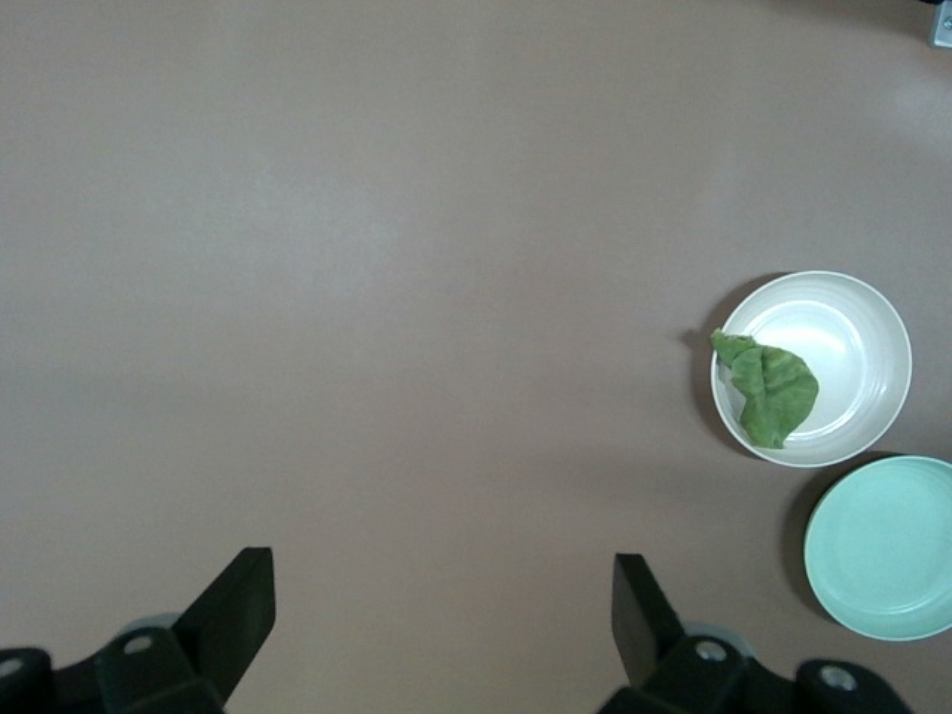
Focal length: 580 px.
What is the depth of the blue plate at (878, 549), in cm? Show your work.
Actual size ≈ 18.8 cm
Edge pixels: (878, 461), (878, 637)
Size in the image = 637 − 461 = 176 px
Distance = focal length × actual size / size in the image = 580 × 18.8 / 176 = 62.0 cm
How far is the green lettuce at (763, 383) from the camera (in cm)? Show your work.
Actual size ≈ 7.0 cm
Edge pixels: (740, 392), (807, 368)
Size in the image = √((807 − 740)² + (392 − 368)²) = 71 px
Distance = focal length × actual size / size in the image = 580 × 7.0 / 71 = 57.2 cm
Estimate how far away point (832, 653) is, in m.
0.625
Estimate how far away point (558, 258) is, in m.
0.590
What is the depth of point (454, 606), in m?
0.628
